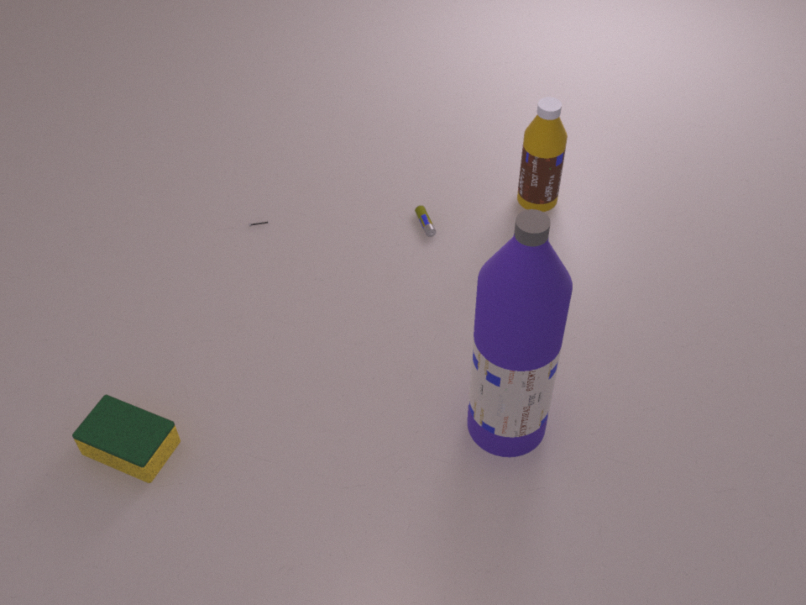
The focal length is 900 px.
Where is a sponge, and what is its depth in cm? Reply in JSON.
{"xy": [127, 438], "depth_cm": 95.4}
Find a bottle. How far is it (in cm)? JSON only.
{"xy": [542, 158], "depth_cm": 116.4}
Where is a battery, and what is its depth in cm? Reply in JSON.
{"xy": [425, 221], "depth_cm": 120.5}
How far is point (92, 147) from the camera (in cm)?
134.0
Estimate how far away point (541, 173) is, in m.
1.183
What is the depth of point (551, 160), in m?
1.167
